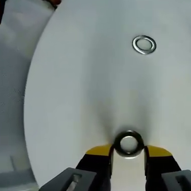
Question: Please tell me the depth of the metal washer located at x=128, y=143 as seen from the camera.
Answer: 11.3cm

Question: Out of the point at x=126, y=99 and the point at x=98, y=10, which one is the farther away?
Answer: The point at x=98, y=10

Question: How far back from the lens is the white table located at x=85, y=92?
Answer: 13.9cm

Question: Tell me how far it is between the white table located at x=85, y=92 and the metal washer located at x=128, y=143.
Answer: 8.3cm

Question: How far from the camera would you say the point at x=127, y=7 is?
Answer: 15.2cm

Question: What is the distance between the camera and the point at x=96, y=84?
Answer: 13.7cm

